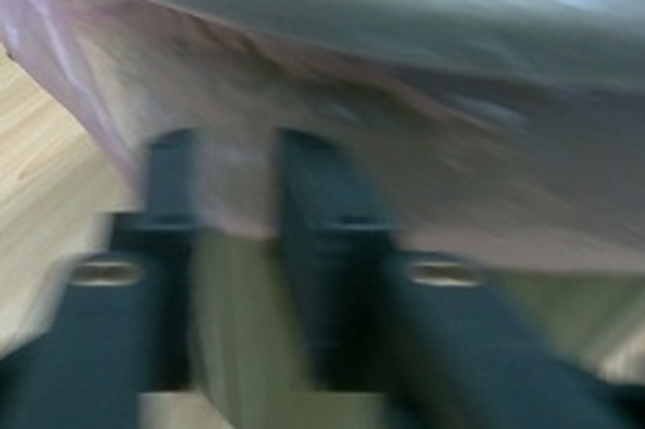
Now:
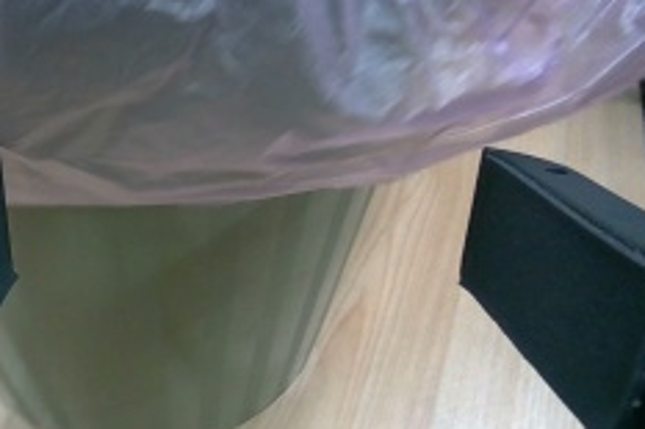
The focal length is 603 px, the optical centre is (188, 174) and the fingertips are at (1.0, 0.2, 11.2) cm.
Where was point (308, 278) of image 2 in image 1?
[614, 340]
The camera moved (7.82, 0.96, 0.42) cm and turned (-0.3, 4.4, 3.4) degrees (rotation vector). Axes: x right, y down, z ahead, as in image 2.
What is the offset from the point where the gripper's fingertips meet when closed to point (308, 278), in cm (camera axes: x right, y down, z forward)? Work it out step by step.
Match in image 1: (614, 340)
Lens distortion: small
Without the rotation = (614, 340) rotated by (0.3, -4.4, -3.4) degrees = (556, 306)
Shift in x = 556 − 308 = 248 px
Pixels from centre = 556 − 188 = 368 px
Depth = (focal length × move right − pixels from centre × move ahead) ÷ shift = (603 × 7.82 − 368 × 0.42) ÷ 248 = (4715.46 − 154.56) ÷ 248 = 4560.9 ÷ 248 = 18.4 cm
Right of the camera = (x − centre x) × depth ÷ focal length = (308 − 188) × 18.4 ÷ 603 = 3.7 cm
Down from the camera = (y − centre y) × depth ÷ focal length = (278 − 174) × 18.4 ÷ 603 = 3.2 cm
From the fingertips = (right, down, depth) − fingertips = (3.7, 3.2, 18.4) − (1.0, 0.2, 11.2) = (2.7, 3.0, 7.2) cm
Would the fingertips close on that exact spot? no
